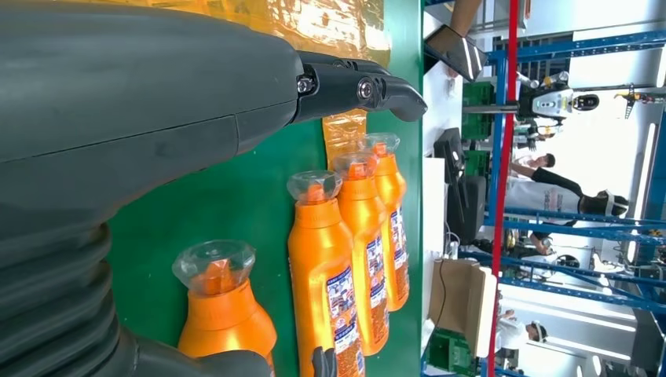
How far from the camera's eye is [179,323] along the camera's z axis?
0.270 m

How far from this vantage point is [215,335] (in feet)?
0.827

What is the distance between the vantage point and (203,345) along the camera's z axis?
250 millimetres
